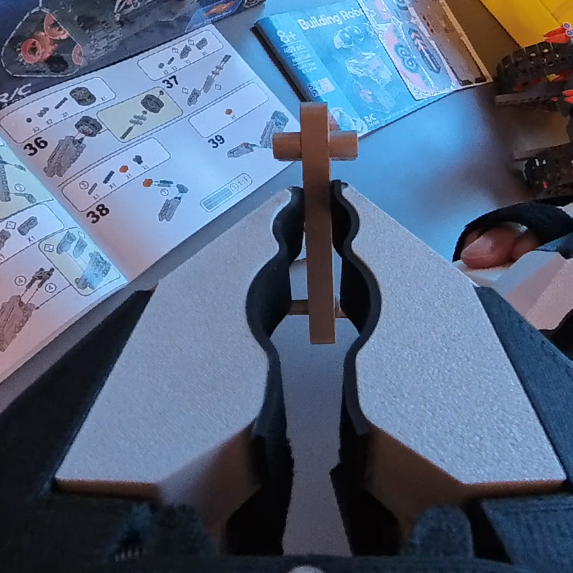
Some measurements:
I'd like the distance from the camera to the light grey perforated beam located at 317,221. around 15 centimeters
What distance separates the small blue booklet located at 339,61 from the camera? around 43 centimeters
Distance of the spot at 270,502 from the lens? around 31 centimeters
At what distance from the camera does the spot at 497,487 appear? around 6 centimeters
